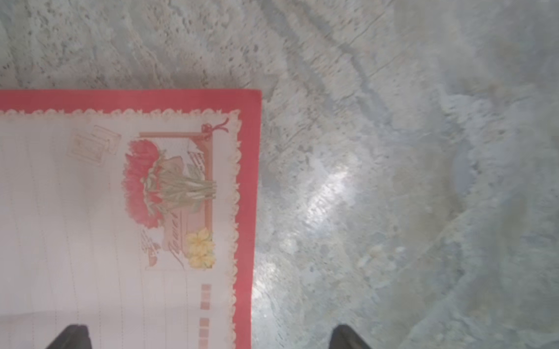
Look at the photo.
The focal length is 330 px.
Q1. How much more depth does pixel (533, 27) have than the red-bordered letter paper at (75, 224)?
1: 6.1 centimetres 2: 2.6 centimetres 3: 4.0 centimetres
A1. 2

Q2. What is the Euclidean distance between the desk at (412, 67) and the red-bordered letter paper at (75, 224)?
1: 13.8 centimetres 2: 5.3 centimetres 3: 8.5 centimetres
A2. 1

Q3. Identify the one closer to the camera: pixel (442, 180) or pixel (199, 23).
1: pixel (442, 180) 2: pixel (199, 23)
A3. 2

Q4. What's the distance from my viewpoint to the desk at (412, 67)?
1: 6.4 centimetres 2: 13.3 centimetres
A4. 2

Q5. What's the distance from my viewpoint to pixel (163, 234)?
1: 6.8 centimetres 2: 12.4 centimetres
A5. 2

Q6. Which has the larger distance to the camera, pixel (529, 243) or pixel (413, 64)?
1: pixel (413, 64) 2: pixel (529, 243)
A6. 2

